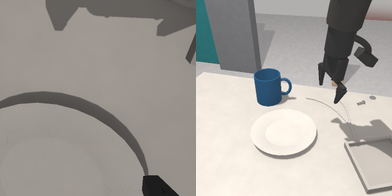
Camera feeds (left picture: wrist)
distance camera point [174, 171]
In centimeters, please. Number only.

25.6

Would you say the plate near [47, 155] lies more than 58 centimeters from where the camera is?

no

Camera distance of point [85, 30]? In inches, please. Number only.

8.3

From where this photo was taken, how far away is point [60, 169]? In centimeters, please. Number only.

26.0

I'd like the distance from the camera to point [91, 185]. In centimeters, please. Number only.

26.5

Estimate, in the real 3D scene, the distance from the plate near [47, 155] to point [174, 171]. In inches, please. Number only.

4.7

